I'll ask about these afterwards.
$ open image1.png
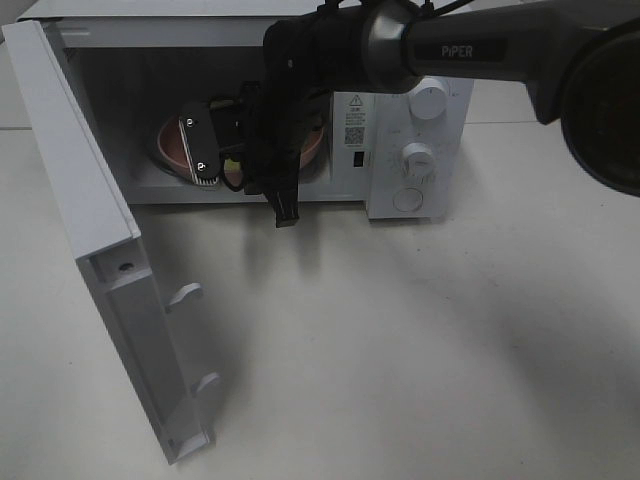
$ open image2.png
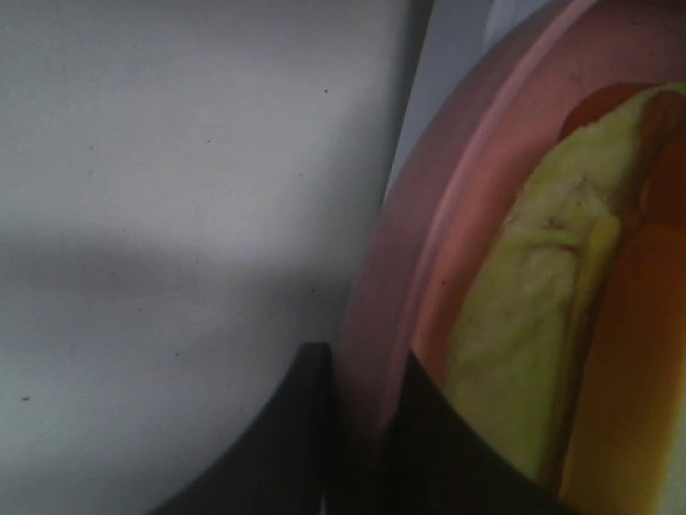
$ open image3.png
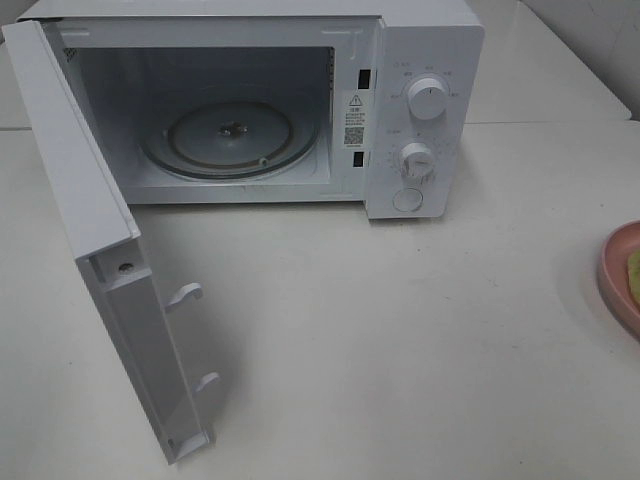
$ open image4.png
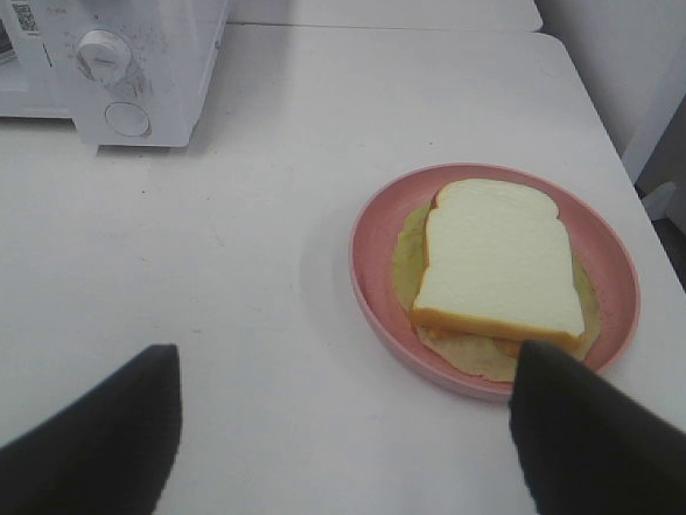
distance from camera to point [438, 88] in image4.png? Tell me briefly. Maybe 24 inches.
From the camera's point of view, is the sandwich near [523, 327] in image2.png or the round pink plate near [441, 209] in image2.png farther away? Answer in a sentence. The farther one is the sandwich.
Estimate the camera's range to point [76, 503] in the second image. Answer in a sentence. The camera is 7 inches from point [76, 503] in the second image.
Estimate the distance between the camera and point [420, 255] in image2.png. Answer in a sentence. It's roughly 4 inches from the lens.
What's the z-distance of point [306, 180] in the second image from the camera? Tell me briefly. Maybe 7 inches.
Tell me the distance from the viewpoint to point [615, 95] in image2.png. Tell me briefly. Roughly 5 inches from the viewpoint.
